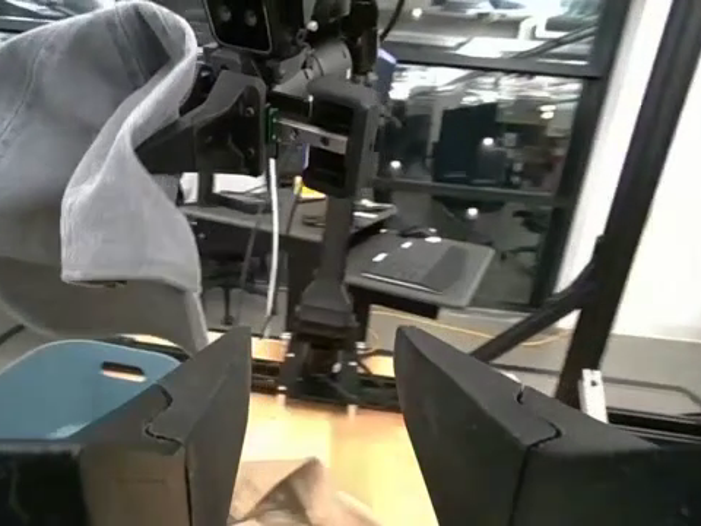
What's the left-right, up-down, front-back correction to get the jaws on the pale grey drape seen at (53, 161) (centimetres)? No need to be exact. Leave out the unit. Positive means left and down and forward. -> [12, -3, 13]
